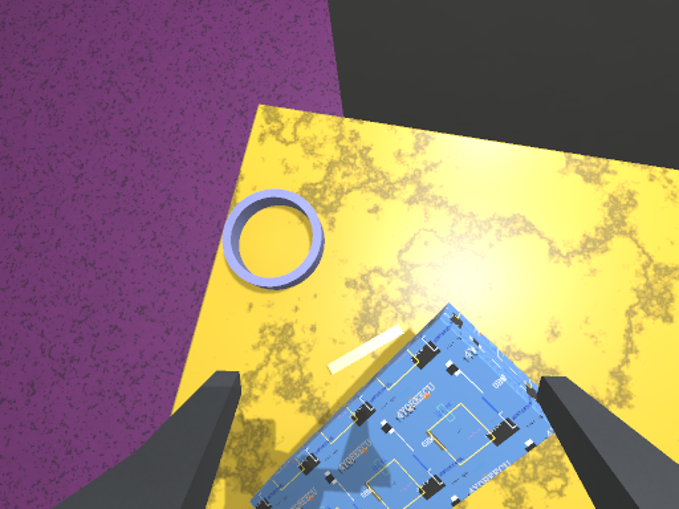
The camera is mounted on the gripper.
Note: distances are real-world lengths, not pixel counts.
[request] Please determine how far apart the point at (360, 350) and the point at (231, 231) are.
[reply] 6.3 inches
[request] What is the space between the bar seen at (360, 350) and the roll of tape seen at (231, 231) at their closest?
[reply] 3.1 inches
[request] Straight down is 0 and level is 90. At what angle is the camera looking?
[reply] 13°
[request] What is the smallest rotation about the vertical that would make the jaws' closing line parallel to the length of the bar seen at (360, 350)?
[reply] 30°
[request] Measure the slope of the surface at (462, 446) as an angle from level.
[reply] 25°
